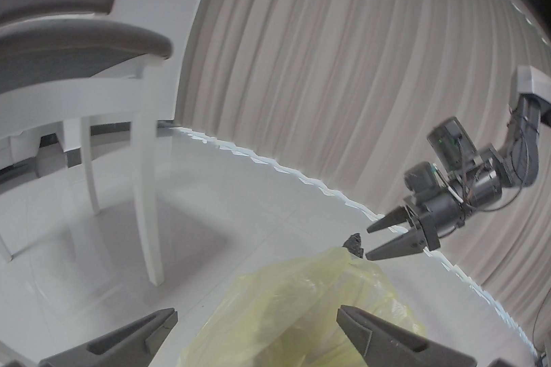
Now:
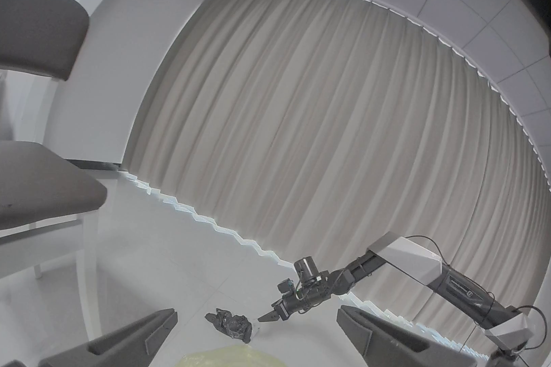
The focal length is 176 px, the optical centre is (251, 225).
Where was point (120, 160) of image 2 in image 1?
[172, 116]
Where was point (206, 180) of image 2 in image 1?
[263, 120]
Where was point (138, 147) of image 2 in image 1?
[188, 100]
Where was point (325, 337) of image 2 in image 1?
[400, 281]
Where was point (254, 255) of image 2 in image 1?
[320, 194]
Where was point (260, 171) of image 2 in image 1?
[321, 104]
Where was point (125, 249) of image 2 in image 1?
[186, 185]
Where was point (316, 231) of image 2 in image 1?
[387, 167]
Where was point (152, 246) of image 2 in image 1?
[214, 181]
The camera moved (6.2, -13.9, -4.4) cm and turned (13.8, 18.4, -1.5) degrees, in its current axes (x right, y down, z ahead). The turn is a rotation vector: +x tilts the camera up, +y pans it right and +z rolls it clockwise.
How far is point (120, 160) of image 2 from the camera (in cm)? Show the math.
Match in image 1: (172, 116)
Lens distortion: too large to triangulate
Depth ≈ 165.9 cm
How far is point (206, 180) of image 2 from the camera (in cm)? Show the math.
Match in image 1: (263, 120)
Lens distortion: too large to triangulate
Depth ≈ 147.5 cm
